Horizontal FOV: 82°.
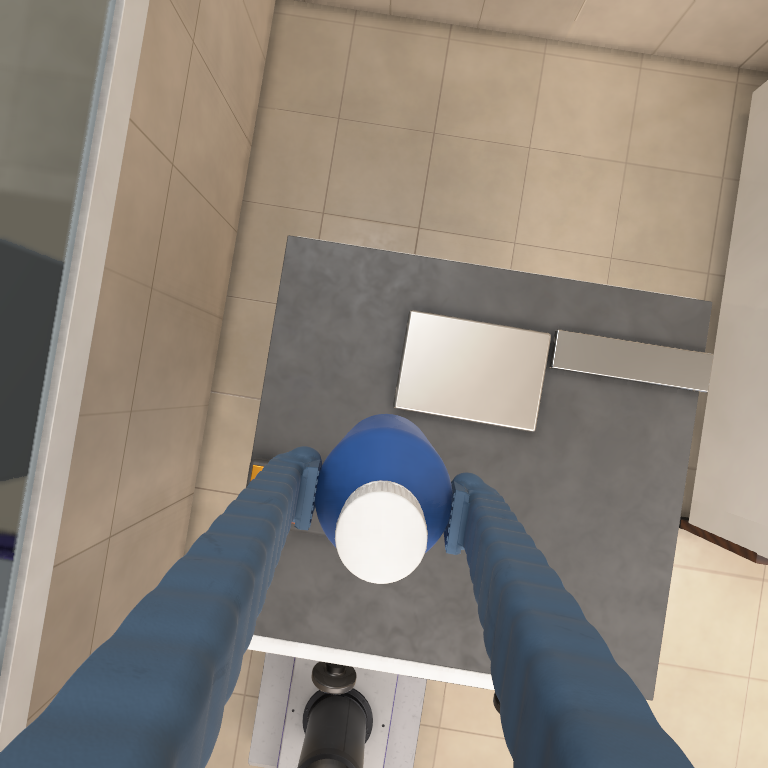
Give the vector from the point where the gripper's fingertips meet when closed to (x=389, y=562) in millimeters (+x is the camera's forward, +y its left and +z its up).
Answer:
(-96, -3, -5)

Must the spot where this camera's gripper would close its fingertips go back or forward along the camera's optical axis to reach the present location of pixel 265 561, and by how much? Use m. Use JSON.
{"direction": "back", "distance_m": 0.155}

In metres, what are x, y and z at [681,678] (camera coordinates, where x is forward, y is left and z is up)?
(1.464, -0.992, -0.982)

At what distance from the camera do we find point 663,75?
1.497m

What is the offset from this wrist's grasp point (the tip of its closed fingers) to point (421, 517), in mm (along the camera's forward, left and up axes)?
(-96, -18, 15)

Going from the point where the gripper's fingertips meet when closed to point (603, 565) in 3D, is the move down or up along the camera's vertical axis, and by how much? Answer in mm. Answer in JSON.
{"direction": "down", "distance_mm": 178}

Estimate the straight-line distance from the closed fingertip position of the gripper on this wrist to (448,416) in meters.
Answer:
0.325

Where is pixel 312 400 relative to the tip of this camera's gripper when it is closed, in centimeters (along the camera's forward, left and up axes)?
(32.6, 10.0, 5.2)

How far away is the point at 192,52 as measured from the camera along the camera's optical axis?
1056 millimetres

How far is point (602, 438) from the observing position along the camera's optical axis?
616 millimetres

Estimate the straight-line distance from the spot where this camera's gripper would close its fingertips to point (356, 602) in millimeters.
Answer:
397

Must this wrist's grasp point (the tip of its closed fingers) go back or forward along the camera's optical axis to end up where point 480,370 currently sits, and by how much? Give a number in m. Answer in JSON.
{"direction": "forward", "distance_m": 0.311}

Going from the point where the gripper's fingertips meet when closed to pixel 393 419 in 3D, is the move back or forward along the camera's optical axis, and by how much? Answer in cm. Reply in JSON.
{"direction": "forward", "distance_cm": 5.3}

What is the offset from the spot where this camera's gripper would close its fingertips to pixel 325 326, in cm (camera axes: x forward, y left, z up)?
(32.7, 8.2, 15.7)

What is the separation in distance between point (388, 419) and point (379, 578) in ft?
0.510

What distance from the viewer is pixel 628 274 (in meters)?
1.487

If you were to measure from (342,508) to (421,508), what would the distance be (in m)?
0.039

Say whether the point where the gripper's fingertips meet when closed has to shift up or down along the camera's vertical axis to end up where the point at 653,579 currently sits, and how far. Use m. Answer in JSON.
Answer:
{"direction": "down", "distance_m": 0.197}

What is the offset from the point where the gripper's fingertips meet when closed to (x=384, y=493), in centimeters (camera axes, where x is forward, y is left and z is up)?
(-9.5, -0.1, 2.6)

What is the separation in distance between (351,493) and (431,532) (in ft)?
0.176
